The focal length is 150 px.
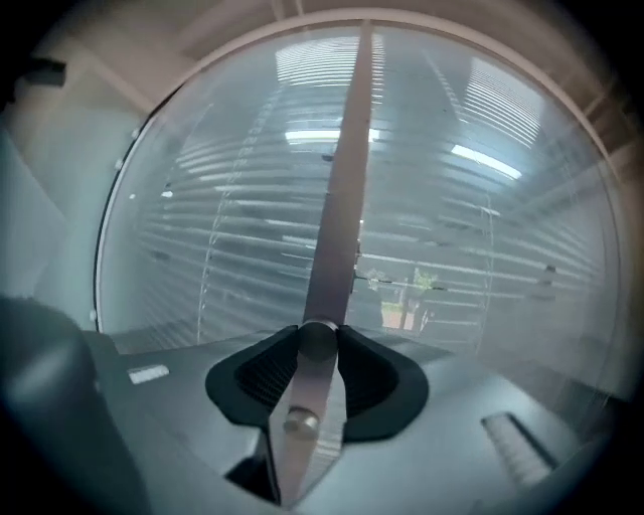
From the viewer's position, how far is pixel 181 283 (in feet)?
0.65

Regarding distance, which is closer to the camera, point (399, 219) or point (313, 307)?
point (313, 307)

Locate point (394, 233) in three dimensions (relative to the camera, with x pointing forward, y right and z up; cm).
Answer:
(15.7, 8.3, 2.1)

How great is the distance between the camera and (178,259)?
207 mm

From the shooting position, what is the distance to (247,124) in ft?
0.76

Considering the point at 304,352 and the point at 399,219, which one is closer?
the point at 304,352

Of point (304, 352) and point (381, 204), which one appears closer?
point (304, 352)

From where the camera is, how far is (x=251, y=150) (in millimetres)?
216

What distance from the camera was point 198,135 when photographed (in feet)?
0.88

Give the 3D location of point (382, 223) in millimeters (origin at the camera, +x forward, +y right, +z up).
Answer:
(161, 70, 33)

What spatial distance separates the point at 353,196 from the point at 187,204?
0.30m

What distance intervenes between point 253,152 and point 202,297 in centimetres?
24.5

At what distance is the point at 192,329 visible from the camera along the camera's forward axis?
184 millimetres

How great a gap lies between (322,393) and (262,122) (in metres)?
0.40

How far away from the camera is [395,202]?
6.34 inches

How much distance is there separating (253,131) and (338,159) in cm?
21.9

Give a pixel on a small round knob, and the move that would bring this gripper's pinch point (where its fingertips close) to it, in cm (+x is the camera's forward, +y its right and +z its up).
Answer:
(317, 341), offset (-0.6, 0.5, -1.1)

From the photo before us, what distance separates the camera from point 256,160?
210mm
